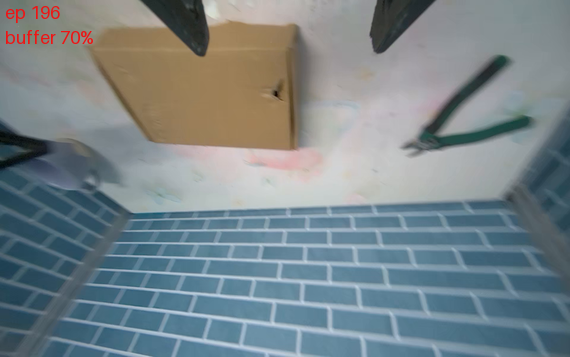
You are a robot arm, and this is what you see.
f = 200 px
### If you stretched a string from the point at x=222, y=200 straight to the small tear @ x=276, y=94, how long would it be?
415 millimetres.

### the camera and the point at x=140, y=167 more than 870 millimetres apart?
No.

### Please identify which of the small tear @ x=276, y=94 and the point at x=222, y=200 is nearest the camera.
The small tear @ x=276, y=94.

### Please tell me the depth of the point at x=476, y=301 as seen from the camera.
386 millimetres.

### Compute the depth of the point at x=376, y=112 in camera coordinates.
341 millimetres.

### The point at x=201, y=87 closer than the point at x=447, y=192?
Yes.

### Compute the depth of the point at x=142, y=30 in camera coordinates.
289 millimetres.

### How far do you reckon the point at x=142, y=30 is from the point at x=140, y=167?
358 millimetres.

